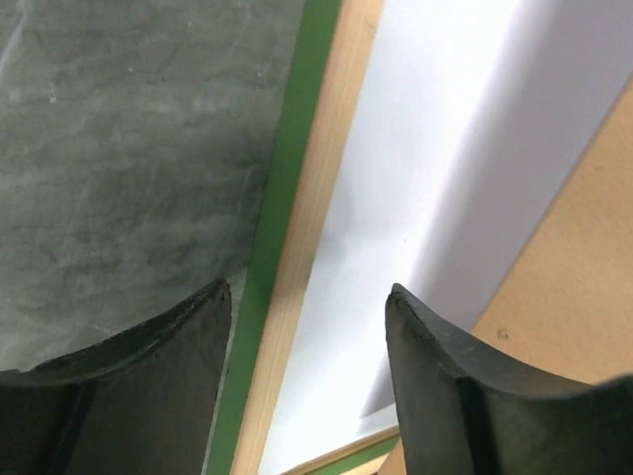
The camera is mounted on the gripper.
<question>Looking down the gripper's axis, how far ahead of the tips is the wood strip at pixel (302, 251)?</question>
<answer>Approx. 12mm.</answer>
